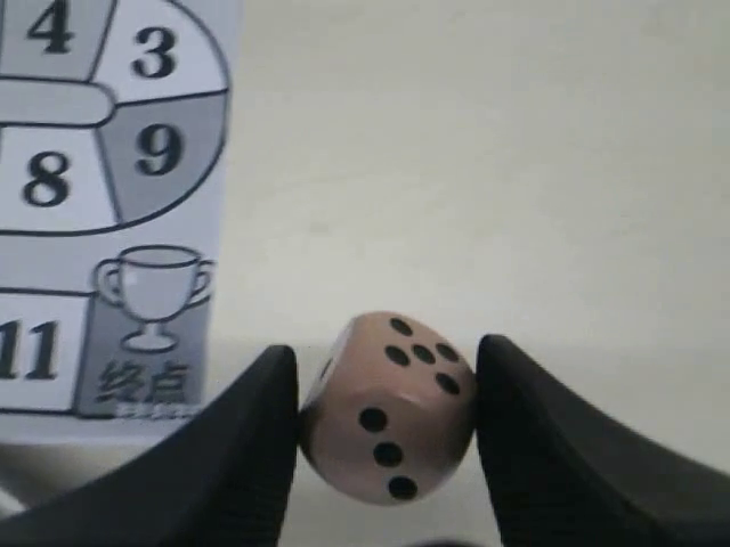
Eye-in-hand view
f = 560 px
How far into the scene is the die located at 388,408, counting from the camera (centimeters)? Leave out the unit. 9.5
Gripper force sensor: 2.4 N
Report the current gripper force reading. 2.4 N
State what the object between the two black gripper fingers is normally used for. Rolling random numbers in games
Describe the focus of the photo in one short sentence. The image is soft and slightly blurry overall.
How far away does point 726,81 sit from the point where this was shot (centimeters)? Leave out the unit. 25.4
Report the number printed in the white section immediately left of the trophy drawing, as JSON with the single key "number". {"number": 11}
